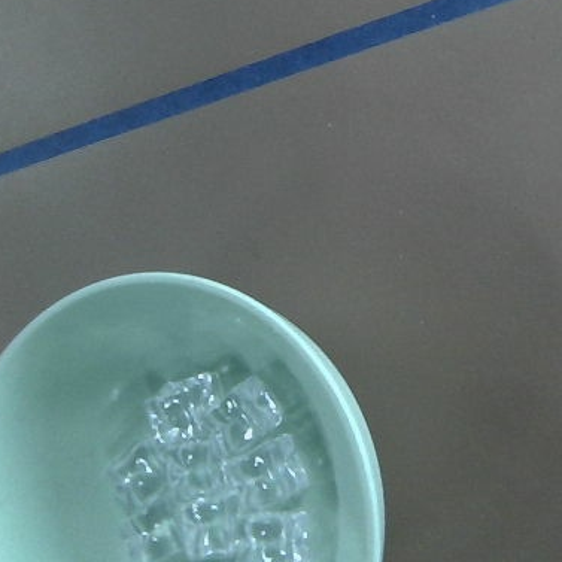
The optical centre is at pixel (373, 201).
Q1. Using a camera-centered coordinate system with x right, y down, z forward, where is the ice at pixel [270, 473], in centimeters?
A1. (-3.5, 9.2, 23.3)

